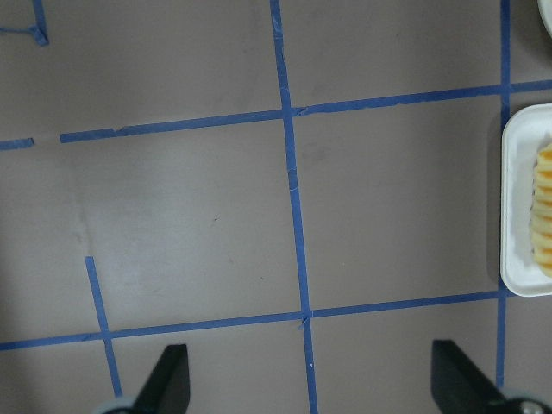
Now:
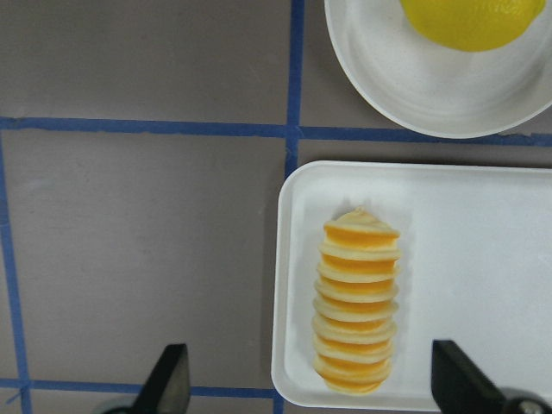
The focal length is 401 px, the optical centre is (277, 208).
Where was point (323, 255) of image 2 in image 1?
[543, 173]
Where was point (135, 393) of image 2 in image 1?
[391, 310]
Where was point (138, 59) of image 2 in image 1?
[394, 53]
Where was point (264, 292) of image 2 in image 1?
[488, 214]
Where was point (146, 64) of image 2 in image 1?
[399, 55]
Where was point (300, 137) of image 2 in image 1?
[511, 92]
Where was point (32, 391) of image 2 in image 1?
[312, 319]
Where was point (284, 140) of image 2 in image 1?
[499, 95]
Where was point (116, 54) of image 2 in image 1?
[378, 51]
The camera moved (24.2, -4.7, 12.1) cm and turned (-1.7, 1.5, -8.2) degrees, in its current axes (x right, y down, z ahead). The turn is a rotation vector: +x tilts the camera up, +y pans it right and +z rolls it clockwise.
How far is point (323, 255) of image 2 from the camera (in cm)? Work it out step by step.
In image 1: (543, 173)
Lens distortion: small
With the camera's turn undone = (543, 173) rotated by (1.7, -1.5, 8.2) degrees = (532, 199)
Disparity in x = 532 - 323 = 209 px
Pixels from centre = 532 - 277 = 255 px
Depth = (focal length × move right - pixels from centre × move ahead) / disparity = (401 × 24.2 - 255 × 12.1) / 209 = (9704.2 - 3085.5) / 209 = 6618.7 / 209 = 31.7 cm
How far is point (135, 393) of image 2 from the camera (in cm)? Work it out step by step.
In image 1: (391, 310)
Lens distortion: small
With the camera's turn undone = (391, 310) rotated by (1.7, -1.5, 8.2) degrees = (364, 311)
Disparity in x = 364 - 135 = 229 px
Pixels from centre = 364 - 277 = 87 px
Depth = (focal length × move right - pixels from centre × move ahead) / disparity = (401 × 24.2 - 87 × 12.1) / 229 = (9704.2 - 1052.7) / 229 = 8651.5 / 229 = 37.8 cm
